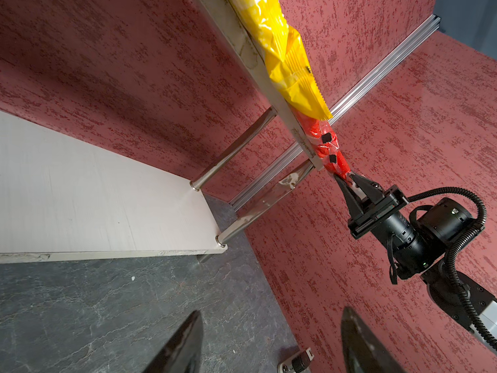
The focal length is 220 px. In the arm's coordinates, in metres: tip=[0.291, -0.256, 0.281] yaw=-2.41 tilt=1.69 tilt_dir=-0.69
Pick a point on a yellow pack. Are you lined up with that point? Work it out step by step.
Yellow pack: at (259, 12)
Where the gripper would land if lowered straight down: below the picture
Gap right in the picture ≈ -0.103 m
Gap up in the picture ≈ 0.070 m
Picture right, in the arm's axes = (cos(yaw), sin(yaw)) = (cos(-2.41), sin(-2.41)) = (-0.744, -0.668)
Picture up, in the arm's axes = (-sin(yaw), cos(yaw)) = (0.668, -0.744)
Move = gap right × picture right + gap up × picture up = -0.103 × (-0.744, -0.668) + 0.070 × (0.668, -0.744) = (0.123, 0.017) m
New position = tip + move = (0.291, -0.256) + (0.123, 0.017) = (0.414, -0.239) m
Length of the move = √(0.123² + 0.017²) = 0.124 m
Lined up (within 0.02 m)? 0.124 ≥ 0.02, so no
